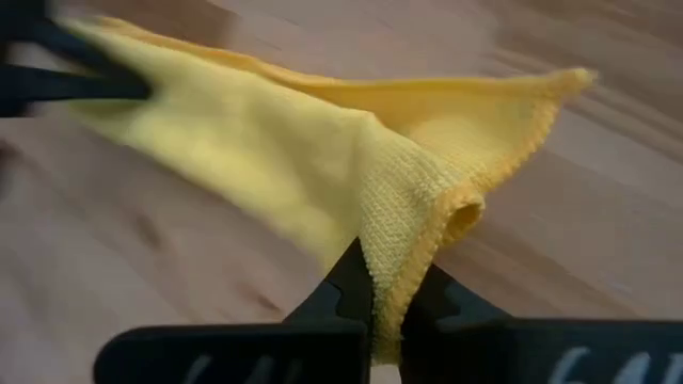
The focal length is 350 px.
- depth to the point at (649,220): 124mm
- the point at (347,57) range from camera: 167mm
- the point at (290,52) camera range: 180mm
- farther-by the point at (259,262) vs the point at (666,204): 72mm
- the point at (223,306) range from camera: 206mm
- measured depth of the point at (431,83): 147mm
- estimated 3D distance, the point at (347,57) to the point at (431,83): 45mm
